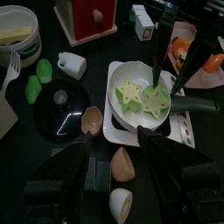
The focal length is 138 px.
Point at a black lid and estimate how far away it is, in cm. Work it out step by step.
Position in the image: (60, 109)
Endpoints: (37, 101), (80, 118)
Apparent size = sqrt((80 - 37)^2 + (118 - 101)^2) = 46 px
Real size: about 9.1 cm
Depth = focal length * real size / apparent size = 138 * 9.1 / 46 = 27.3 cm
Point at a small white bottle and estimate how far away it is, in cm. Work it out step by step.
Position in the image: (72, 63)
Endpoints: (58, 58), (84, 70)
Apparent size = sqrt((84 - 58)^2 + (70 - 58)^2) = 29 px
Real size: about 6.2 cm
Depth = focal length * real size / apparent size = 138 * 6.2 / 29 = 29.5 cm
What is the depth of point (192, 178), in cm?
7.1
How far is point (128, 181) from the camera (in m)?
0.239
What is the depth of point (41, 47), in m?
0.334
